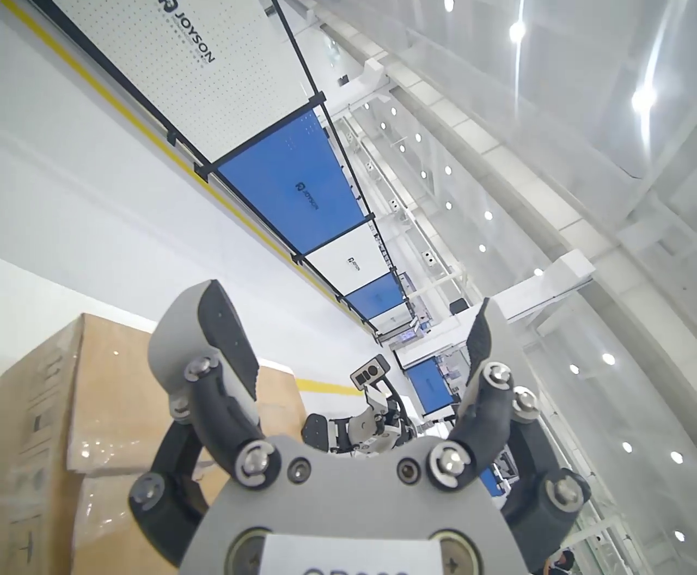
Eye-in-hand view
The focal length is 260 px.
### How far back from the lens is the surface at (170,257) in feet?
4.6

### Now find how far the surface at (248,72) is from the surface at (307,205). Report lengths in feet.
4.0

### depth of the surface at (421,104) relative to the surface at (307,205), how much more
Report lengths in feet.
20.1

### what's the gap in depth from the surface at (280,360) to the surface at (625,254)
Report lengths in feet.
12.6

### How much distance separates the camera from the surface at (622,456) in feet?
22.8

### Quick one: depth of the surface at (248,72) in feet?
5.5

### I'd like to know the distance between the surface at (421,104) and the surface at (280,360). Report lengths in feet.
33.4

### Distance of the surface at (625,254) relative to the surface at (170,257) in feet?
28.7

